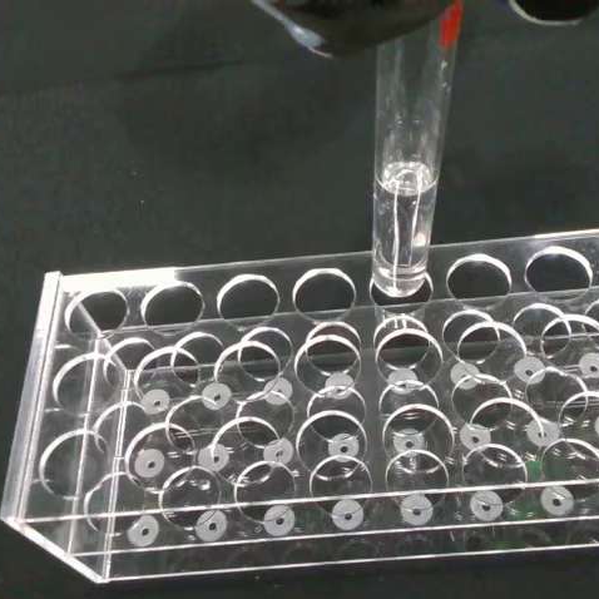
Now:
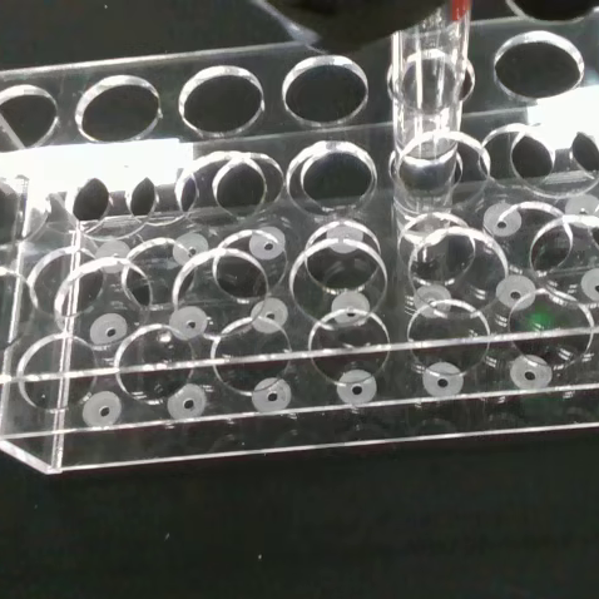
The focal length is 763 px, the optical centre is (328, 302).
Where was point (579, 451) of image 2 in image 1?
[526, 571]
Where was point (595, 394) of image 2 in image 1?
[538, 526]
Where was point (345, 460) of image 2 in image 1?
[337, 576]
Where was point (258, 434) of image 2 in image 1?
[268, 553]
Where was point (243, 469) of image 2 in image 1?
[255, 582]
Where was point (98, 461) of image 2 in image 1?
[138, 574]
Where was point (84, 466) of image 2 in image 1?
[126, 577]
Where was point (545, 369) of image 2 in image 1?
[498, 501]
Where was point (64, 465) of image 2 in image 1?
[111, 576]
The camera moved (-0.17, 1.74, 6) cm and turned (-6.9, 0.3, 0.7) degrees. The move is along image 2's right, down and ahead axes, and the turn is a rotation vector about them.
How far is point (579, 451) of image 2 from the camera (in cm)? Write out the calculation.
Same point in image 1: (526, 571)
Lens distortion: small
Corrected for the turn = (526, 571) rotated by (6.9, -0.3, -0.7) degrees = (518, 469)
Disparity in x = 518 - 579 = -61 px
Pixels from centre = 518 - 328 = 190 px
Depth = (focal length * move right - pixels from centre * move ahead) / disparity = (763 * (-0.17) - 190 * 6) / (-61) = (-129.71 - 1140) / (-61) = -1269.71 / (-61) = 20.8 cm
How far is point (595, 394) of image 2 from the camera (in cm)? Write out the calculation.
Same point in image 1: (538, 526)
Lens distortion: small
Corrected for the turn = (538, 526) rotated by (6.9, -0.3, -0.7) degrees = (530, 426)
Disparity in x = 530 - 595 = -65 px
Pixels from centre = 530 - 328 = 202 px
Depth = (focal length * move right - pixels from centre * move ahead) / disparity = (763 * (-0.17) - 202 * 6) / (-65) = (-129.71 - 1212) / (-65) = -1341.71 / (-65) = 20.6 cm
